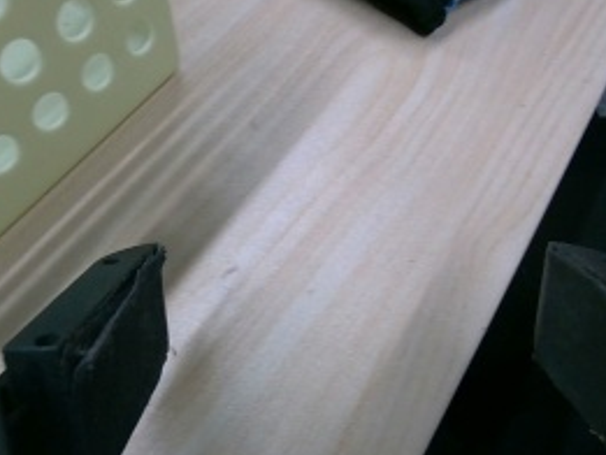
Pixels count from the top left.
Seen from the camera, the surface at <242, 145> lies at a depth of 5.5 in.
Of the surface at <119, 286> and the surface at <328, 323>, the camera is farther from the surface at <328, 323>.
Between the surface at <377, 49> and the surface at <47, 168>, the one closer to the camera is the surface at <47, 168>.
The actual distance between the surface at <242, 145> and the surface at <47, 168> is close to 1.9 in.
